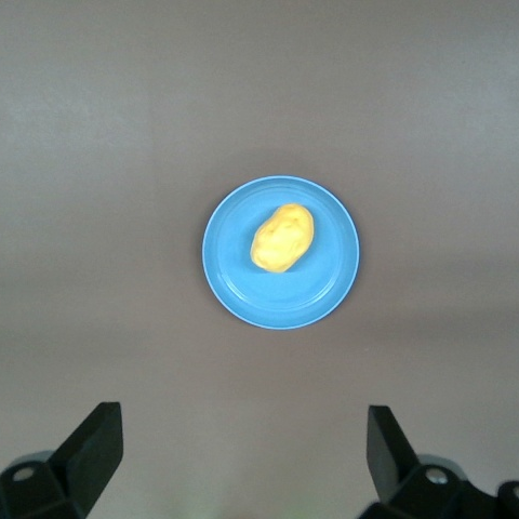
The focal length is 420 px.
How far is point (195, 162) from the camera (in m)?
0.535
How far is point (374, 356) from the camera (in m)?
0.588
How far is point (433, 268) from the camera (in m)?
0.561
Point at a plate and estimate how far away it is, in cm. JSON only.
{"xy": [241, 281], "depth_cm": 56.1}
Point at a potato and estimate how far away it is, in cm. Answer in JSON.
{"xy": [283, 237], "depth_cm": 50.3}
